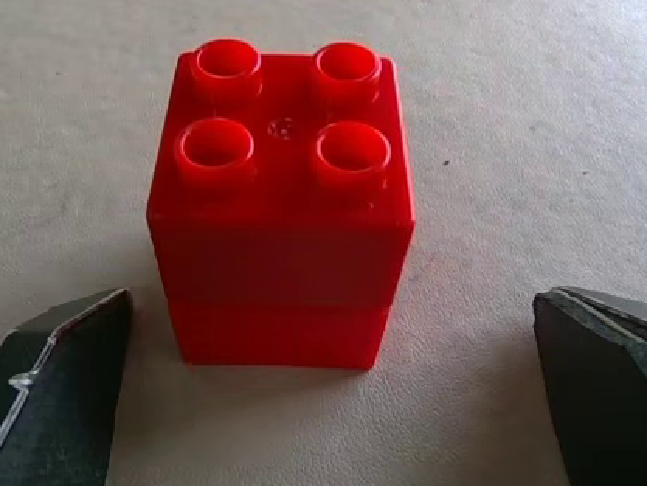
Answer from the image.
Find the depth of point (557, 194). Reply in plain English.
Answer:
Depth: 12.9cm.
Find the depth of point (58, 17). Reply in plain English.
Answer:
Depth: 15.3cm.
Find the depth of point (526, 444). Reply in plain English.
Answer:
Depth: 9.7cm.
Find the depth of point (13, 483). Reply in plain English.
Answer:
Depth: 5.9cm.
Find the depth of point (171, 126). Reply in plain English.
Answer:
Depth: 8.1cm.
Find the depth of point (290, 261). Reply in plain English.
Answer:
Depth: 8.2cm.
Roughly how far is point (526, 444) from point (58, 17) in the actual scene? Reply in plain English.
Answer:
It's about 14.5cm.
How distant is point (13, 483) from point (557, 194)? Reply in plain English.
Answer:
~11.1cm
